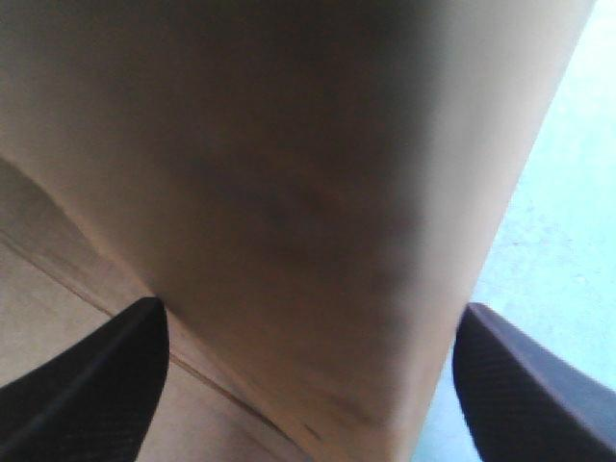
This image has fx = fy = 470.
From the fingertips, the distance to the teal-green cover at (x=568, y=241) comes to 0.140m.
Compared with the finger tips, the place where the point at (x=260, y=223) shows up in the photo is higher.
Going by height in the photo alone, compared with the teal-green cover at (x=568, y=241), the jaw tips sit lower.
